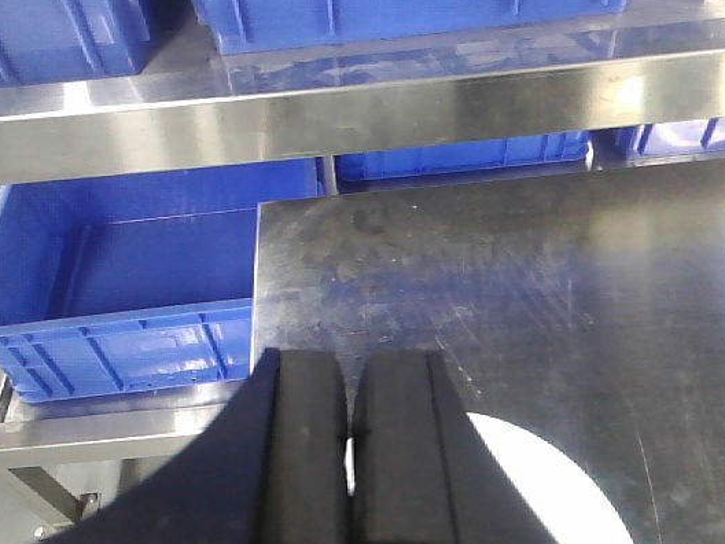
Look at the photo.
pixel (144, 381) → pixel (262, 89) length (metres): 0.559
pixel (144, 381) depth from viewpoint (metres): 0.896
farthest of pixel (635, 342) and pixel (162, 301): pixel (162, 301)
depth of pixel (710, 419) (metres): 0.408
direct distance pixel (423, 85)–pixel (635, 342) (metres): 0.216
